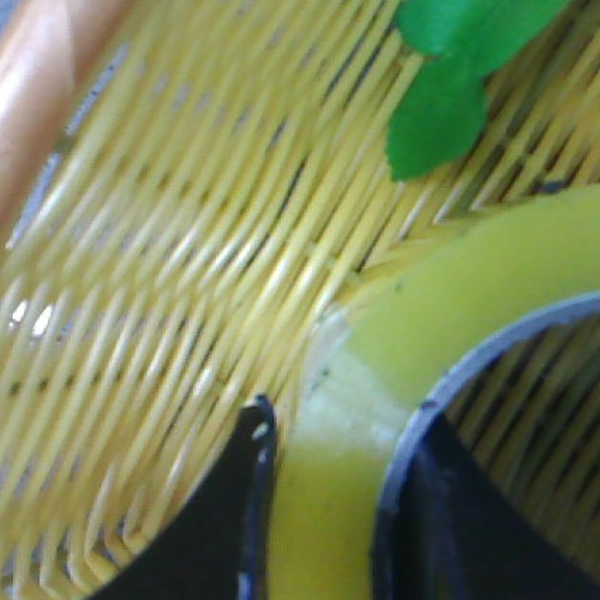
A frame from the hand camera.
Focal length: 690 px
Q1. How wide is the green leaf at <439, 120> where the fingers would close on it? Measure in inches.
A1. It's about 0.7 in across.

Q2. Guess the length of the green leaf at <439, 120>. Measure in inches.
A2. 1.0 in.

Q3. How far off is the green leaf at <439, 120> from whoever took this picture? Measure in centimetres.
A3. About 13.1 cm from the camera.

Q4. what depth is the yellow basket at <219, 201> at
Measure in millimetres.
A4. 126 mm from the camera.

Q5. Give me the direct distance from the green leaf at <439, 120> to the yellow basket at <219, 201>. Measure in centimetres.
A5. Around 4.4 cm, point to point.

